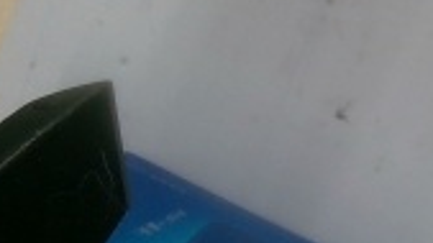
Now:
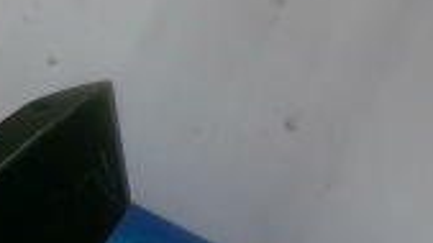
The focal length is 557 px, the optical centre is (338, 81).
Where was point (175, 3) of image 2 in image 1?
[233, 5]
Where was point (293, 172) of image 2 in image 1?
[345, 157]
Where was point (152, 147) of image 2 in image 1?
[216, 136]
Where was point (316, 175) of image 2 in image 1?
[366, 160]
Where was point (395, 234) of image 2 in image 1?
out of view
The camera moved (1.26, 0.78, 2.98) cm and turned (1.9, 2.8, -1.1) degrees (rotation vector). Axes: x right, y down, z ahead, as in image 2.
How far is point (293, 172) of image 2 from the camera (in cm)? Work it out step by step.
Match in image 1: (345, 157)
Lens distortion: small
Without the rotation = (345, 157) rotated by (-1.9, -2.8, 1.1) degrees = (316, 176)
Shift in x = 316 − 293 = 23 px
Pixels from centre = 316 − 338 = -22 px
Depth = (focal length × move right − pixels from centre × move ahead) / shift = (557 × 1.26 − (-22) × 2.98) / 23 = (701.82 − (-65.56)) / 23 = 767.38 / 23 = 33.4 cm
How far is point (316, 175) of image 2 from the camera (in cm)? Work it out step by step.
Match in image 1: (366, 160)
Lens distortion: small
Without the rotation = (366, 160) rotated by (-1.9, -2.8, 1.1) degrees = (337, 179)
Shift in x = 337 − 316 = 21 px
Pixels from centre = 337 − 338 = -1 px
Depth = (focal length × move right − pixels from centre × move ahead) / shift = (557 × 1.26 − (-1) × 2.98) / 21 = (701.82 − (-2.98)) / 21 = 704.8 / 21 = 33.6 cm
